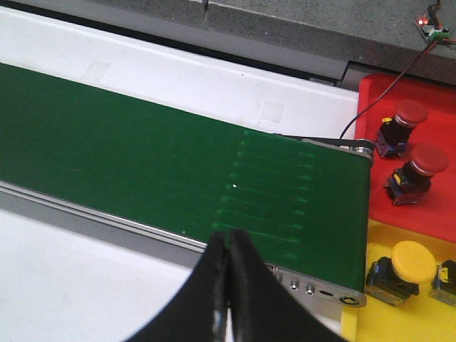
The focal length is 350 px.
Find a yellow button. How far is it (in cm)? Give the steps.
Location: (414, 263)
Endpoints: (392, 262), (435, 262)
Apparent span = 435 - 392 = 43 px
Real span ~ 3.7 cm
Depth = focal length * real span / apparent span = 350 * 3.7 / 43 = 30.1 cm
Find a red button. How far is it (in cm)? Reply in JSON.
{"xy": [429, 160], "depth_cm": 37.0}
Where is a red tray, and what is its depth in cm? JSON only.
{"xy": [431, 217], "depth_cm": 41.7}
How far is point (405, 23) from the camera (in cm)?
49.9
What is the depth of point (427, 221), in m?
0.414
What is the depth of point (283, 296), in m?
0.075
